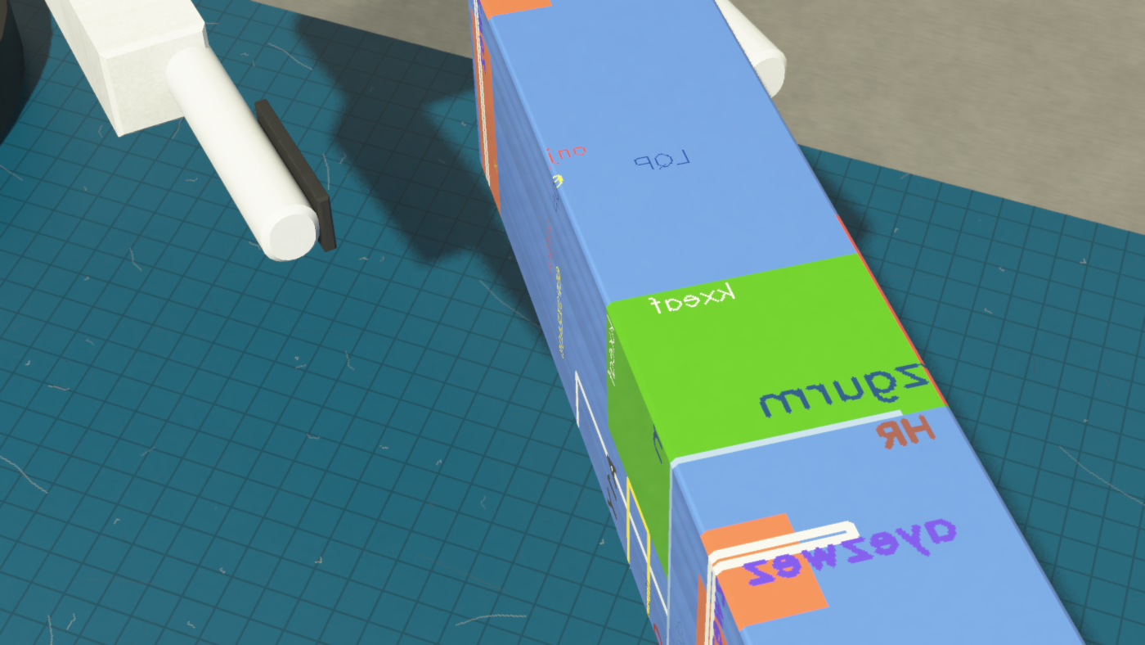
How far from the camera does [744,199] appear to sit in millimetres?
287

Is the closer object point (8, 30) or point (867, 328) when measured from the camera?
point (867, 328)

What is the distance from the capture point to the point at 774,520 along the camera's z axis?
24.1 cm

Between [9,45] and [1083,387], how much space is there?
36.2 cm

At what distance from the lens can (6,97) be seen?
2.019ft

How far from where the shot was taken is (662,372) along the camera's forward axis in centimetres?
26.1

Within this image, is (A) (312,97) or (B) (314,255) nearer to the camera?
(B) (314,255)

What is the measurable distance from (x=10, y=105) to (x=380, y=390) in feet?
0.56

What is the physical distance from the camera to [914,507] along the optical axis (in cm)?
24.2

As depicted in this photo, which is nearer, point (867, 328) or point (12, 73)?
point (867, 328)

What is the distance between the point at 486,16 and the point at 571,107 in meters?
0.03

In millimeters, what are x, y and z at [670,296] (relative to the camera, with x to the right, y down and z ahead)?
(14, -4, 272)

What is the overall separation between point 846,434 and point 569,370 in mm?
73

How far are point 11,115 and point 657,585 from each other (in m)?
0.41

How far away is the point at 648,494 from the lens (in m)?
0.27

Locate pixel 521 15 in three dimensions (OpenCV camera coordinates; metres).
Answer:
(-0.009, -0.054, 0.325)

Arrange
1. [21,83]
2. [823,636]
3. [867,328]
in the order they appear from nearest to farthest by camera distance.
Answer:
1. [823,636]
2. [867,328]
3. [21,83]

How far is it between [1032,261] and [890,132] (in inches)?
45.39

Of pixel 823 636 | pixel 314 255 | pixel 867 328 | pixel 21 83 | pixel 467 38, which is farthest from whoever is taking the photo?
pixel 467 38

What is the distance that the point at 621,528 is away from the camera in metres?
0.29

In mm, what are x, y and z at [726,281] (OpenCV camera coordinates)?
(23, -6, 274)

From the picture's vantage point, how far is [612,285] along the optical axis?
0.899 ft

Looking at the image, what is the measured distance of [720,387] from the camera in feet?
0.85
